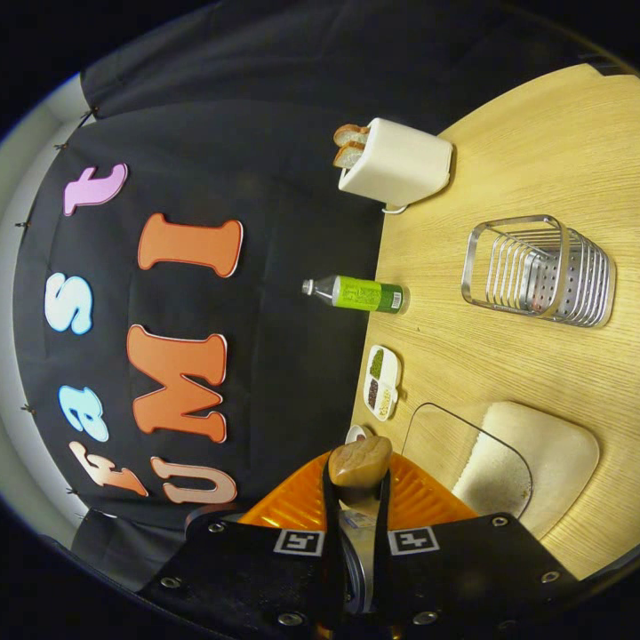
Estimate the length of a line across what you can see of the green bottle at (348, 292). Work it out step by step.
True size: about 20.7 cm
Edge pixels: (303, 285), (405, 301)
Size in pixels = sqrt((405 - 303)^2 + (301 - 285)^2) = 103 px
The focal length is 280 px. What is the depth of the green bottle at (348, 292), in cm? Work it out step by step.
Depth = focal length * true size / size in pixels = 280 * 20.7 / 103 = 56.3 cm
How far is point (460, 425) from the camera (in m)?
0.364
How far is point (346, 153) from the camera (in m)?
0.393
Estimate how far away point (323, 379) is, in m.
0.831
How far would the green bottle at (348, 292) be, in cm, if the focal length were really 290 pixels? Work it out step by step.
Depth = focal length * true size / size in pixels = 290 * 20.7 / 103 = 58.3 cm
